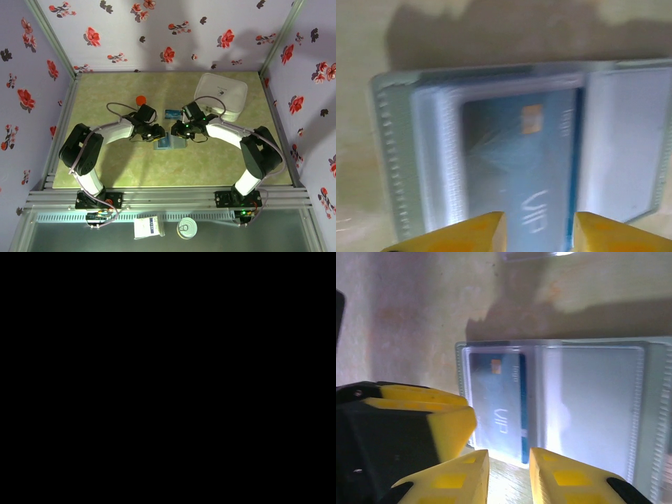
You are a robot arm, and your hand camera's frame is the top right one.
Is the blue credit card at pixel (522, 157) at a distance of less than 0.048 meters from the tips of the gripper fingers? Answer yes or no.
=> Yes
